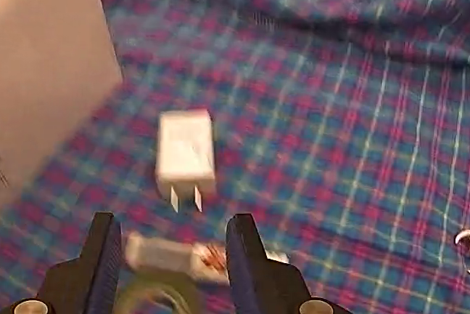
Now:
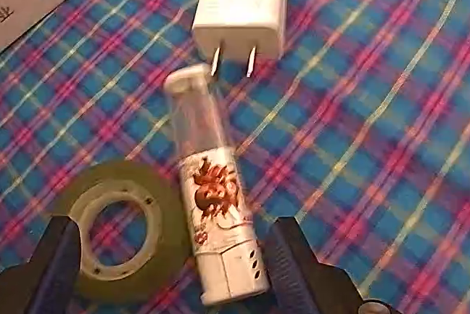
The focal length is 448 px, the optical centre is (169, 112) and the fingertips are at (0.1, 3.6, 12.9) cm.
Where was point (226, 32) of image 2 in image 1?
[181, 181]
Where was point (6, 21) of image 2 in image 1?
[5, 185]
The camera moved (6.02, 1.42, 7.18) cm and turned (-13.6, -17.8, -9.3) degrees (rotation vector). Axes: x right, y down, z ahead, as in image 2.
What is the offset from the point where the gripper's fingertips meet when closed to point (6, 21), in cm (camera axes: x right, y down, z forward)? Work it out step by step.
In image 1: (5, 185)
Lens distortion: large, but it has little effect on this depth
Corrected for the turn = (5, 185) rotated by (13.6, 17.8, 9.3) degrees = (151, 62)
Shift in x = 151 − 6 = 145 px
Pixels from centre = 151 − 169 = -18 px
Depth = (focal length × move right − pixels from centre × move ahead) ÷ shift = (448 × 6.02 − (-18) × 7.18) ÷ 145 = (2696.96 − (-129.24)) ÷ 145 = 2826.2 ÷ 145 = 19.5 cm
Right of the camera ≈ -7.6 cm
Down from the camera ≈ -4.2 cm
From the fingertips = (right, down, depth) − fingertips = (-7.6, -4.2, 19.5) − (0.1, 3.6, 12.9) = (-7.7, -7.8, 6.6) cm
Between the fingers? no
